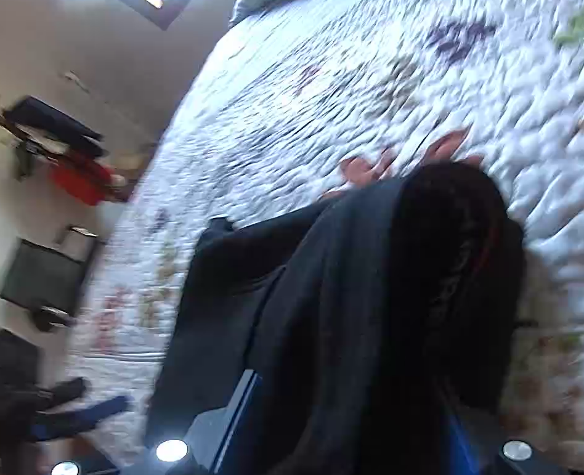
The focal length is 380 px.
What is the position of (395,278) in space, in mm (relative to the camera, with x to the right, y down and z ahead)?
(29, 11, 103)

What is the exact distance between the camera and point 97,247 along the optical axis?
77.03 inches

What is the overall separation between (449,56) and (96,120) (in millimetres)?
2939

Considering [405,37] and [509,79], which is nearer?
[509,79]

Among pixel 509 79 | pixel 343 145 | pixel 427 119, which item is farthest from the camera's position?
pixel 343 145

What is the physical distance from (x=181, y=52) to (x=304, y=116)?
2.46 meters

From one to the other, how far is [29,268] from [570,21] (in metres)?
2.62

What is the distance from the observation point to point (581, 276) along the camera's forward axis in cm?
11.0

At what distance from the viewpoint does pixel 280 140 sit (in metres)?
0.38

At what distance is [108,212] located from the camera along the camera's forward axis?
2513mm

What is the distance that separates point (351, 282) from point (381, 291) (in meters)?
0.01

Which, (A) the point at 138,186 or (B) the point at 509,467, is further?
(A) the point at 138,186

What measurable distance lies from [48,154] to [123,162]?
58.3 centimetres

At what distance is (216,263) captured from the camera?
0.873 ft

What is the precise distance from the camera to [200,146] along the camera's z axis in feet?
2.15

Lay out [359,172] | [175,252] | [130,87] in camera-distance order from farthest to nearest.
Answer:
[130,87] > [175,252] > [359,172]

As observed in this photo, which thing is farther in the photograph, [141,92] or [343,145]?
[141,92]

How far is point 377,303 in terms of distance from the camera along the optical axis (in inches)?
3.88

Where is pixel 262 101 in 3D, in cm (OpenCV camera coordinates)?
(-4.7, -20.0, 53.1)

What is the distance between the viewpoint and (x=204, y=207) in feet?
1.50

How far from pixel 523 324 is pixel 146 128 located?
316.1 centimetres

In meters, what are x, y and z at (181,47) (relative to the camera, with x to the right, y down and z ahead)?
(-0.796, -1.332, 2.323)

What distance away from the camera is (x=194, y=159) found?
630mm
